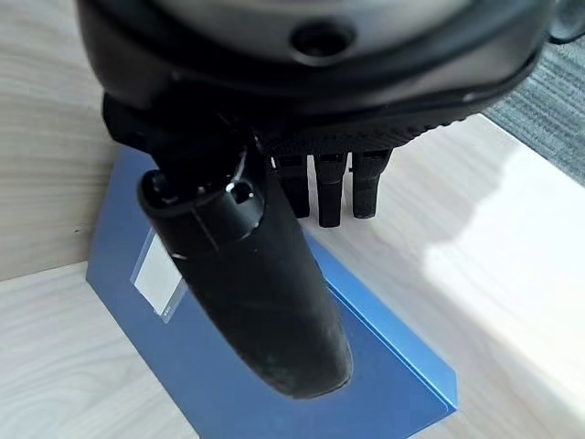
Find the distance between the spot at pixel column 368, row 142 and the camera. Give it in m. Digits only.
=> 0.070
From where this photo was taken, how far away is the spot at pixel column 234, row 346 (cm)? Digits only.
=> 7.7
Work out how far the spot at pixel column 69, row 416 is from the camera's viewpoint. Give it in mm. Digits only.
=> 260
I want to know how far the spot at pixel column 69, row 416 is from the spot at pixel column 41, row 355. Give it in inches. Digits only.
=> 2.8
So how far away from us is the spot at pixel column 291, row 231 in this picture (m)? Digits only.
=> 0.067
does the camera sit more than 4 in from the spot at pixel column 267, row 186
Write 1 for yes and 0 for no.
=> 0
